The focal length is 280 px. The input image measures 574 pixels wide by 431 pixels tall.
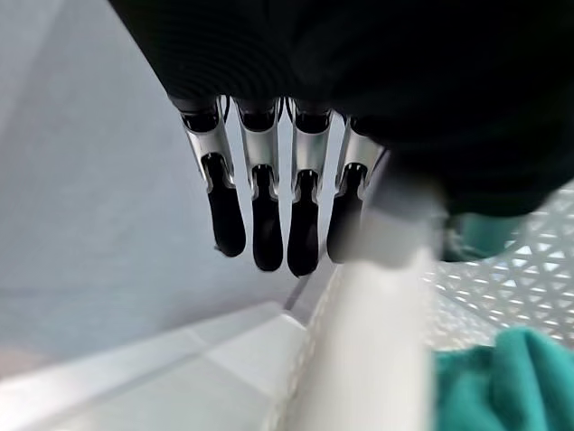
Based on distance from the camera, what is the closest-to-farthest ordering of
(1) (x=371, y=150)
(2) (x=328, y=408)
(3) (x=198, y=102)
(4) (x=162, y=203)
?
(2) (x=328, y=408) < (3) (x=198, y=102) < (1) (x=371, y=150) < (4) (x=162, y=203)

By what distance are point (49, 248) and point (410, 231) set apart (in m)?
0.59

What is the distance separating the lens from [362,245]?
3.59 inches

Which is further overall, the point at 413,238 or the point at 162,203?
the point at 162,203

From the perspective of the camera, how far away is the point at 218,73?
66mm

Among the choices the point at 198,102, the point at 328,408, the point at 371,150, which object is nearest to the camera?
the point at 328,408

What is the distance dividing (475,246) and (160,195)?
574 mm

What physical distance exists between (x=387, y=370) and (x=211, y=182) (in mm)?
111

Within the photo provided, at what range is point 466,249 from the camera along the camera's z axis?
3.37 inches

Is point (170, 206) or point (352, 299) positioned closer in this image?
point (352, 299)

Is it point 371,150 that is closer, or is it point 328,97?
point 328,97

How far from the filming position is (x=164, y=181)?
22.44 inches

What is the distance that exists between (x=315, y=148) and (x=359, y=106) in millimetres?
80

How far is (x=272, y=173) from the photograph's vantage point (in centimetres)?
15.6

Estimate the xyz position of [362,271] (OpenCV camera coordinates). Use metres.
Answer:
(0.023, 0.017, 0.084)

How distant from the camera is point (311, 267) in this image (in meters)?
0.16

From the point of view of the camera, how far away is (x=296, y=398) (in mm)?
68

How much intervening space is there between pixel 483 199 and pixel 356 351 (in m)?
0.05

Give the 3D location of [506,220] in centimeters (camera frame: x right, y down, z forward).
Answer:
(5.9, 0.2, 7.5)

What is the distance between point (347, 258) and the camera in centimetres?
9.3

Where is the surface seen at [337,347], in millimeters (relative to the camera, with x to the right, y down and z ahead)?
(13, 34, 70)

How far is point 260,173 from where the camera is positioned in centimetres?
15.3
